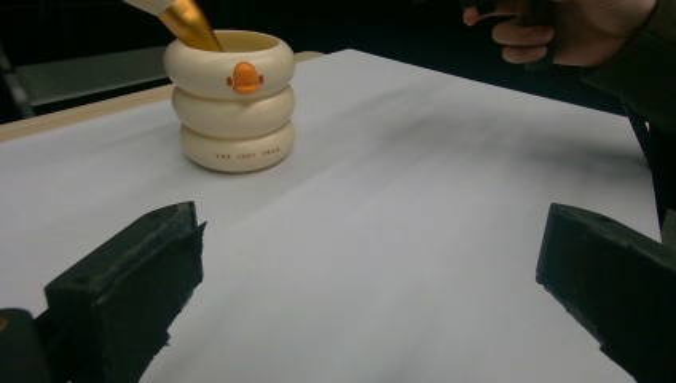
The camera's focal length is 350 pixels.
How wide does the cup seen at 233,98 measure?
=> 97 millimetres
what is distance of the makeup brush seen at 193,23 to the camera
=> 264 millimetres
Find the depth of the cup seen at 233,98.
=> 260 millimetres
